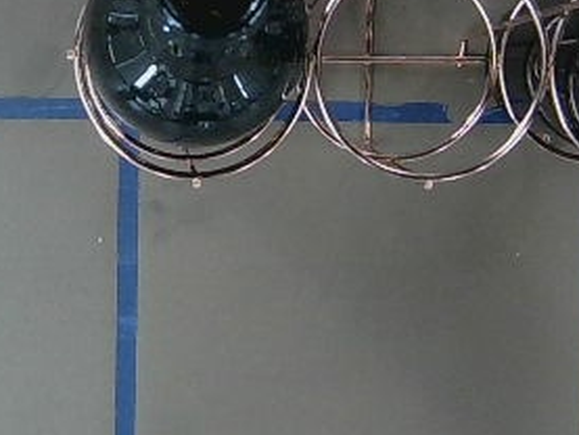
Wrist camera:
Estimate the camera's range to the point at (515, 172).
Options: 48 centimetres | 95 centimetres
48 centimetres
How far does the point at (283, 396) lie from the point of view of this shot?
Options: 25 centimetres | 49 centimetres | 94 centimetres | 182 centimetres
49 centimetres
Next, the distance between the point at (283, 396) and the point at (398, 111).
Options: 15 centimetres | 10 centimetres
15 centimetres
